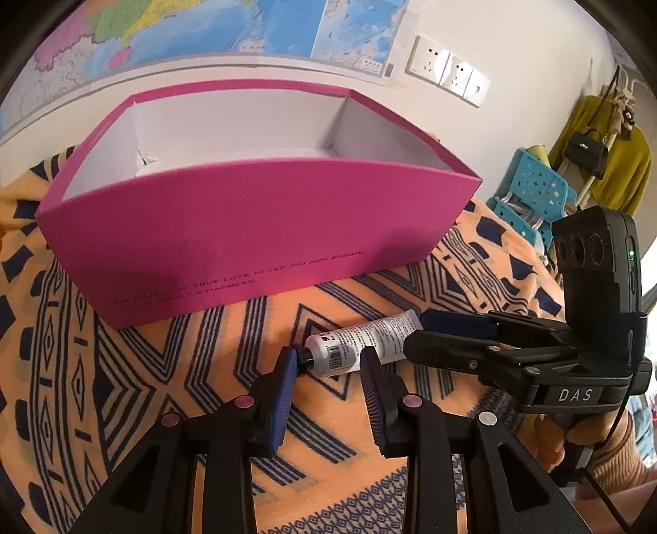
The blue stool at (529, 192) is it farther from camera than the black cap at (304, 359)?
Yes

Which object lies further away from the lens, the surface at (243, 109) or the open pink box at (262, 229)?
surface at (243, 109)

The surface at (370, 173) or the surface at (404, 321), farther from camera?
surface at (404, 321)

